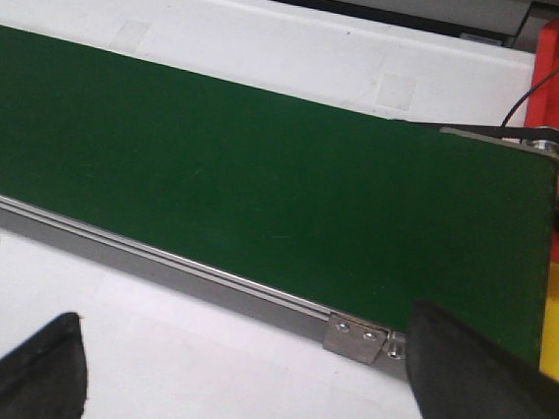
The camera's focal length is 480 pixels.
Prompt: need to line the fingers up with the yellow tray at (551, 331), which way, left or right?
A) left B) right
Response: B)

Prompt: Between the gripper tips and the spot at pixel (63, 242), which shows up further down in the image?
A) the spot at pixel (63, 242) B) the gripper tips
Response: B)

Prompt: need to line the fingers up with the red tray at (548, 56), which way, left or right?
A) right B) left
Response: A)

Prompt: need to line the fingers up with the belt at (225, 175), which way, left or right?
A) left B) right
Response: A)

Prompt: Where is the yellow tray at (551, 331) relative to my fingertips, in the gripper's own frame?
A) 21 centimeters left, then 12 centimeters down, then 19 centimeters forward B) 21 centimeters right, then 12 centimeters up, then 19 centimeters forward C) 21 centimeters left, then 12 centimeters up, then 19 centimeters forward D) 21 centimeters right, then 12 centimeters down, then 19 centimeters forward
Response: D)

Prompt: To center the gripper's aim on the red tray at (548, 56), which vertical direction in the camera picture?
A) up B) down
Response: A)

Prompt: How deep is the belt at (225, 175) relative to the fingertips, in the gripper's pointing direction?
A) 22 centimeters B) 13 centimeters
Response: A)

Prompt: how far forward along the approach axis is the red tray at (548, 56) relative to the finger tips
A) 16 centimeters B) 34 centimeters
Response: B)

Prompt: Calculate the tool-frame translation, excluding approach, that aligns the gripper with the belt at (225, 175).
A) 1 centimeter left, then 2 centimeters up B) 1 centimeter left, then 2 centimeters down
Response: B)

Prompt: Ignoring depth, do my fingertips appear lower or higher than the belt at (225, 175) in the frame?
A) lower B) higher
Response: A)

